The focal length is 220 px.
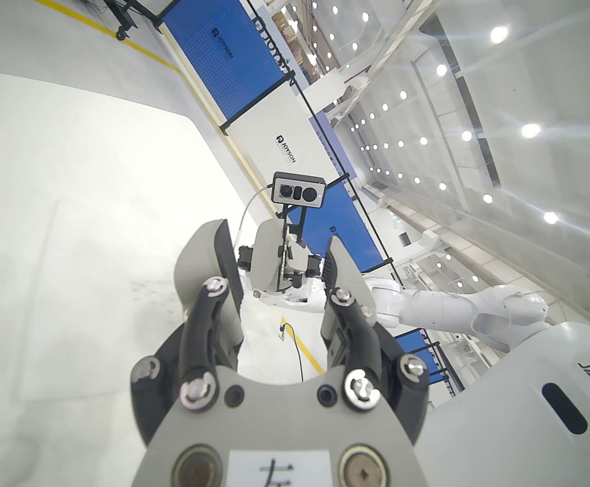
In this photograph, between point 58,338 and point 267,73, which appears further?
point 267,73

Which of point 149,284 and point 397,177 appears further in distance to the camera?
point 397,177

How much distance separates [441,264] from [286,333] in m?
7.242

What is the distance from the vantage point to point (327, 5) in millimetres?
5619

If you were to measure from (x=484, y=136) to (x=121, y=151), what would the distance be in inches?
251.11

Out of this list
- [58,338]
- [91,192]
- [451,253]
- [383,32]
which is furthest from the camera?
[451,253]

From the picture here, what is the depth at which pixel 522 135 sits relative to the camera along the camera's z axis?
145.73 inches

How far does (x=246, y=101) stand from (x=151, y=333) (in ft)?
10.014

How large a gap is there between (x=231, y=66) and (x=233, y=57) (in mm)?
91

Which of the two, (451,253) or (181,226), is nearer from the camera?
(181,226)

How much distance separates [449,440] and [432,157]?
23.426 feet

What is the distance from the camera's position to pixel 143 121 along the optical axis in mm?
417

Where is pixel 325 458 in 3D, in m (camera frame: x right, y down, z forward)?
(0.009, 0.051, 0.049)

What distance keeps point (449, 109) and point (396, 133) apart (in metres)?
1.840

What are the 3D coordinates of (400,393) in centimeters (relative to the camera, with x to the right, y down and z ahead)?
(3.5, 4.6, 6.5)

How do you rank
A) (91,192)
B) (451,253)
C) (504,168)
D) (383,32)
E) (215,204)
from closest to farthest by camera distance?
(91,192), (215,204), (504,168), (383,32), (451,253)

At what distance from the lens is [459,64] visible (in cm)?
404.4

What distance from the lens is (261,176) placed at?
9.942 feet

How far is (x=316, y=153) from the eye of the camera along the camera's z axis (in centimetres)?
279.0

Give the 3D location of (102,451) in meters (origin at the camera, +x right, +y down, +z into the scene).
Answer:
(-0.160, 0.180, 0.170)

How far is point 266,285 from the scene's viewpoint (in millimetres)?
190

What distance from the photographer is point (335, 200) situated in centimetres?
303.9

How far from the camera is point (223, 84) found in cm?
259.7
